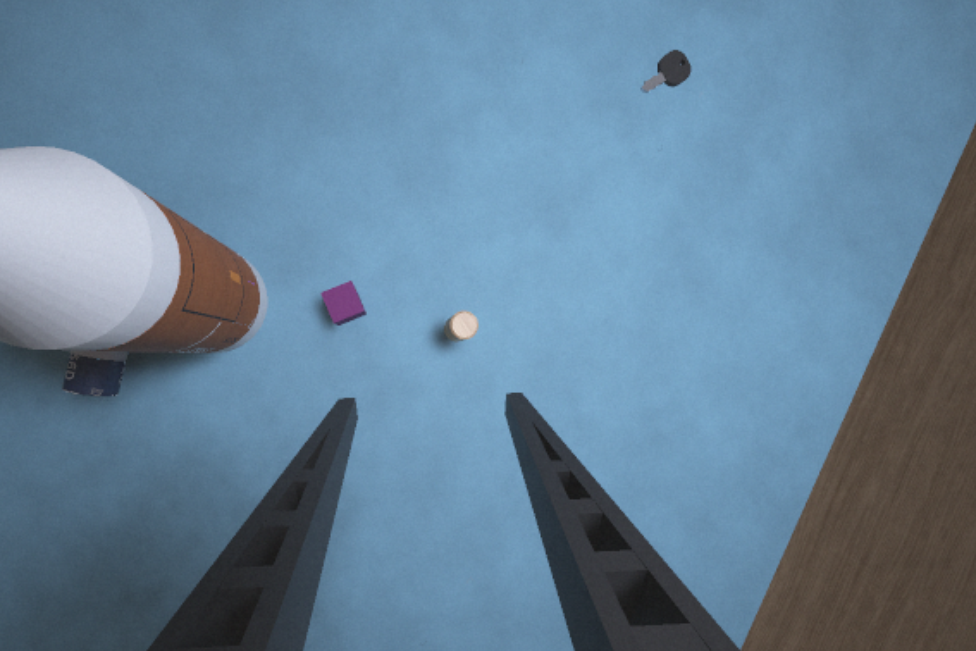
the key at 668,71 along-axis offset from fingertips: 27 centimeters.
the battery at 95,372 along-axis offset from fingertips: 13 centimeters.
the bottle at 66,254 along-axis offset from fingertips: 5 centimeters.
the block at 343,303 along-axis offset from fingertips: 16 centimeters.
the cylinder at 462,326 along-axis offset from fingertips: 15 centimeters.
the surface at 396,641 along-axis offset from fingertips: 8 centimeters.
